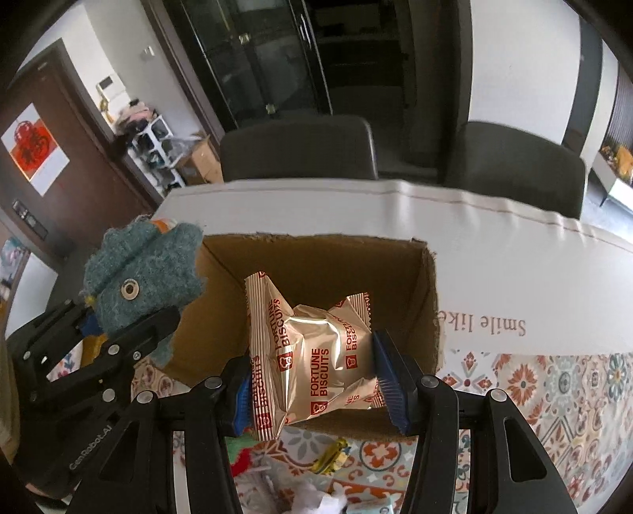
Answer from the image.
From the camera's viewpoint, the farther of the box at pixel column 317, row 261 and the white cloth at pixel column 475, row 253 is the white cloth.
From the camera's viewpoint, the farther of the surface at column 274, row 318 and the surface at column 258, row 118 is the surface at column 258, row 118.
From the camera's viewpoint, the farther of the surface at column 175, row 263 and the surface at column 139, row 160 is the surface at column 139, row 160.
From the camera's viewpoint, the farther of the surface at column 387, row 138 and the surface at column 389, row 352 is the surface at column 387, row 138.
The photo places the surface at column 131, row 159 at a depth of one hundred twenty-nine centimetres.
